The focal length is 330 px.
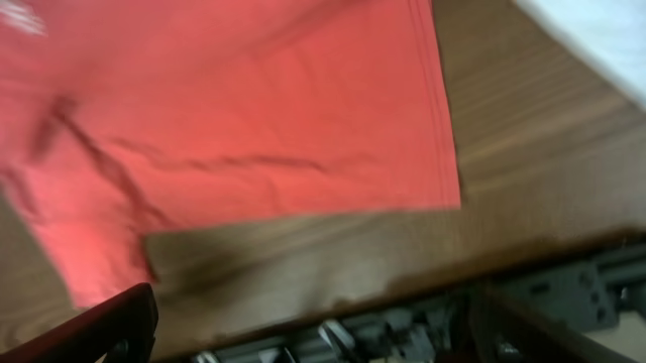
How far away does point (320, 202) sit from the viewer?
1.165 ft

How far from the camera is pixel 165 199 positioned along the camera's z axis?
422 mm

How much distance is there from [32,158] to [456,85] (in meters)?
0.585

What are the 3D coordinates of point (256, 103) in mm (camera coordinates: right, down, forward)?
(-67, -82, 348)

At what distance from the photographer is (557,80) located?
0.857 ft

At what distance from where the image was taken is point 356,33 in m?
0.299

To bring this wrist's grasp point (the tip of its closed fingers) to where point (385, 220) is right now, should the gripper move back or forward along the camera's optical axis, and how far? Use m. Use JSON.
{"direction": "forward", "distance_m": 0.244}

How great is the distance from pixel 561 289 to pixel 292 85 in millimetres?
306

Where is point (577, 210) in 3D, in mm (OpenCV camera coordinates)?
(224, 26, 281)

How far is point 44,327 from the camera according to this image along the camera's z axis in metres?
0.598

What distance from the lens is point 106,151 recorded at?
433mm

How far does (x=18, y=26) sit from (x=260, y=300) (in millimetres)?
475

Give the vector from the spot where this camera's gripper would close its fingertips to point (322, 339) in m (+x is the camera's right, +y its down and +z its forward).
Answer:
(0.003, 0.151, 0.287)

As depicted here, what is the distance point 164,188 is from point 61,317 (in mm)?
381

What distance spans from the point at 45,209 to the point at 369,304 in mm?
511

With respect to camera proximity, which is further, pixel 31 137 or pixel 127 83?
pixel 31 137

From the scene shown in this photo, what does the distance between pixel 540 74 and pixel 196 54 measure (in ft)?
1.085

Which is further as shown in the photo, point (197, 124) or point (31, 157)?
point (31, 157)

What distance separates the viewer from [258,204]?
0.380 metres

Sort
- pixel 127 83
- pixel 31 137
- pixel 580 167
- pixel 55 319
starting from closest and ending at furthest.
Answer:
1. pixel 580 167
2. pixel 127 83
3. pixel 31 137
4. pixel 55 319

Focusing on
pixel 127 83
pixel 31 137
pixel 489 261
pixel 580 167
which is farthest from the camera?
pixel 31 137

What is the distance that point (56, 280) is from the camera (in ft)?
1.800

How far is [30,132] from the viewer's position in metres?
0.470

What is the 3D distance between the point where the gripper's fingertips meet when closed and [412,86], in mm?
249

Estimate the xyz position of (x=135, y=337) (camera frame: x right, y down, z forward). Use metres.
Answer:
(-0.047, 0.040, 0.083)

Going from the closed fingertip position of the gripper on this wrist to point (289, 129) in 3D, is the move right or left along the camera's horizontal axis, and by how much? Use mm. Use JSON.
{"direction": "left", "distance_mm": 32}

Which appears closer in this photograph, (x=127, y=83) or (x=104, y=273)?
(x=127, y=83)
